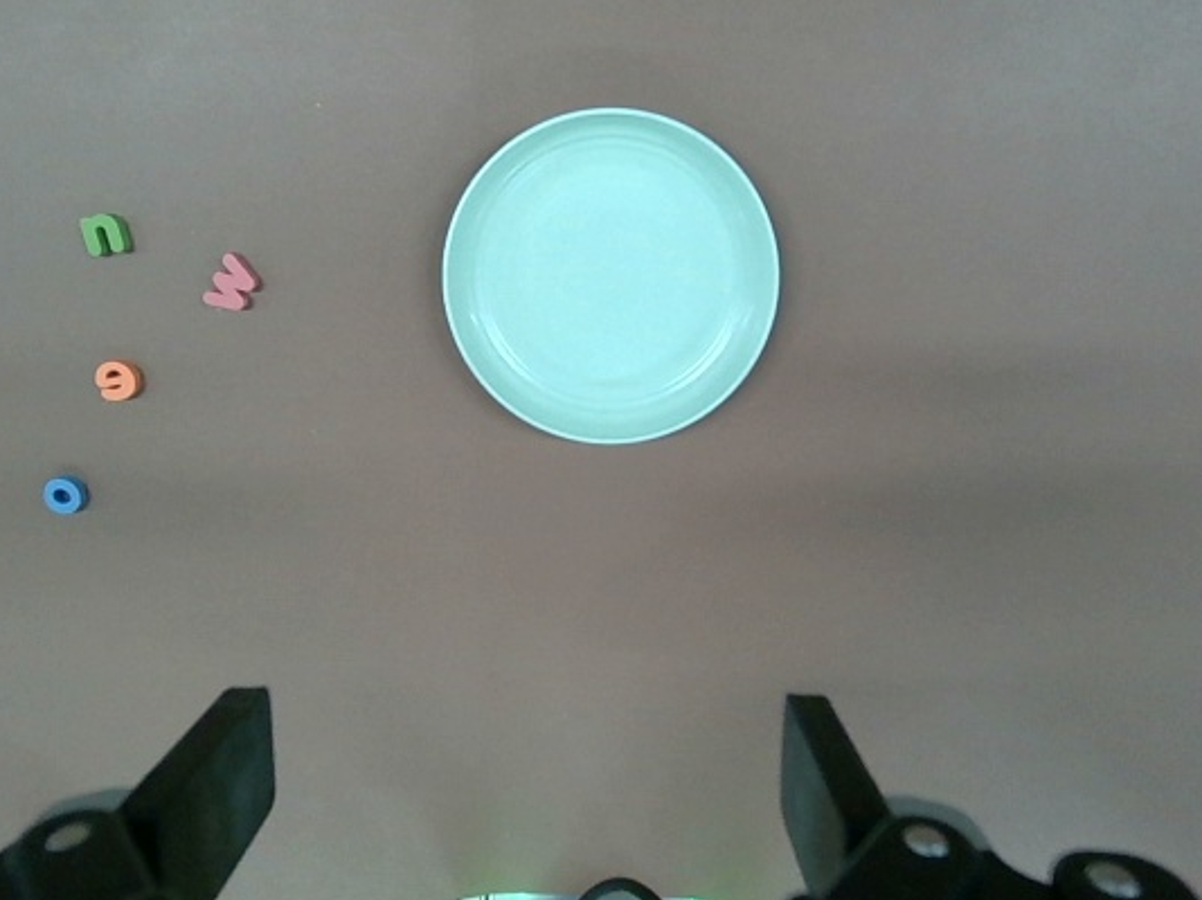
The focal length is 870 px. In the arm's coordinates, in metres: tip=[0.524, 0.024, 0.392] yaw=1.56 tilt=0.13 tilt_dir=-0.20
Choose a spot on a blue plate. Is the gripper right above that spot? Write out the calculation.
Blue plate: pixel (611, 257)
Where the gripper would land: (584, 343)
Gap right in the image: about 0.017 m
Gap up in the image: about 0.053 m
Image right, in the arm's axes = (cos(yaw), sin(yaw)) = (cos(1.56), sin(1.56)) = (0.011, 1.000)
Image up, in the arm's axes = (-sin(yaw), cos(yaw)) = (-1.000, 0.011)
Move = gap right * image right + gap up * image up = 0.017 * (0.011, 1.000) + 0.053 * (-1.000, 0.011) = (-0.053, 0.018) m
Goal = tip + move = (0.524, 0.024) + (-0.053, 0.018) = (0.471, 0.042) m
Distance to move = sqrt((-0.053)^2 + 0.018^2) = 0.056 m
Lined up (within 0.02 m)? 0.056 >= 0.02, so no
